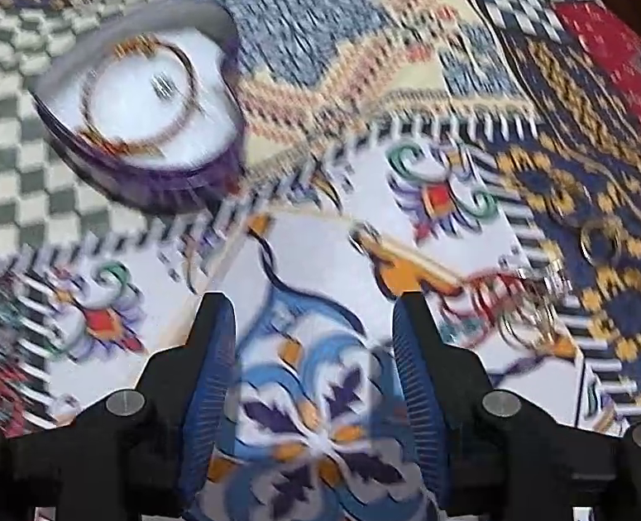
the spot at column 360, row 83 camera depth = 9 inches
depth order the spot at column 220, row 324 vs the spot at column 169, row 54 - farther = the spot at column 169, row 54
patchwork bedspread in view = yes
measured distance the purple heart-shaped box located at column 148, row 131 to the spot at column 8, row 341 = 4 inches
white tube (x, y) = not in this picture
